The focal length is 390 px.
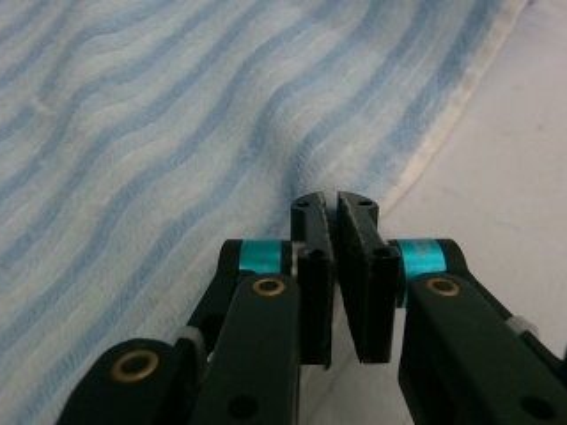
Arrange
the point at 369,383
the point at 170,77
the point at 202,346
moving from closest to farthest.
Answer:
the point at 202,346, the point at 369,383, the point at 170,77

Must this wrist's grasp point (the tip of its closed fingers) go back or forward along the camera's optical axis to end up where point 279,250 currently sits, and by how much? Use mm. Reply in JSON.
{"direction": "back", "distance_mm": 30}

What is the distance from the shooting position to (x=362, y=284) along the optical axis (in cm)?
7.6

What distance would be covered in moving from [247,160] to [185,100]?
0.038 m

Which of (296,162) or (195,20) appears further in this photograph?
(195,20)

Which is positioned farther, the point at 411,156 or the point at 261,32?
the point at 261,32

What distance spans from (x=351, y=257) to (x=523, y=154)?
0.087m

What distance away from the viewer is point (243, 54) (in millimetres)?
148

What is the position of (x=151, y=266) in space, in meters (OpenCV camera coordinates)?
(-0.037, 0.015, 0.109)

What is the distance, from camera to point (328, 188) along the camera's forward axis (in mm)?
104

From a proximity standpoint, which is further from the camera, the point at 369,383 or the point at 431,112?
the point at 431,112

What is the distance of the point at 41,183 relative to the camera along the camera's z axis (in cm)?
12.0

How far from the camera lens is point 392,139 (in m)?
0.124

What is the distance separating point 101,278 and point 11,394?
0.111 ft

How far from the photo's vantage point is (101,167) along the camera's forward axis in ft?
0.405

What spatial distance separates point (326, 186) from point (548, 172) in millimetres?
80

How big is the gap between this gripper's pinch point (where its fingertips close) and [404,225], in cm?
2.7

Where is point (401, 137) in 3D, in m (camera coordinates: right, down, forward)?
(0.040, -0.025, 0.129)

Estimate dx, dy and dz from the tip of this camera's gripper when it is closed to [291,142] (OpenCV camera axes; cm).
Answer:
(-0.8, -2.7, 0.1)

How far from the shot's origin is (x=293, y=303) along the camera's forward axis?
6.3 centimetres

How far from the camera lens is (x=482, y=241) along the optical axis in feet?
0.378

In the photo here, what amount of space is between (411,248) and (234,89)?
0.092m

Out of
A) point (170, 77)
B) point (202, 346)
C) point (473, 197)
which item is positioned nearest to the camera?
point (202, 346)

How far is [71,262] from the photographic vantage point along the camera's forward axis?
0.109m

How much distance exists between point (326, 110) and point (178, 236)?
0.066m

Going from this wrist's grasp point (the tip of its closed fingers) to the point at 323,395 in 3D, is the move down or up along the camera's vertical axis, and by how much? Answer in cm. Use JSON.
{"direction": "down", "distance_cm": 4.0}

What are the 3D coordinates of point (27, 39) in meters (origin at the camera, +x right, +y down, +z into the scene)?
(-0.099, -0.067, 0.150)
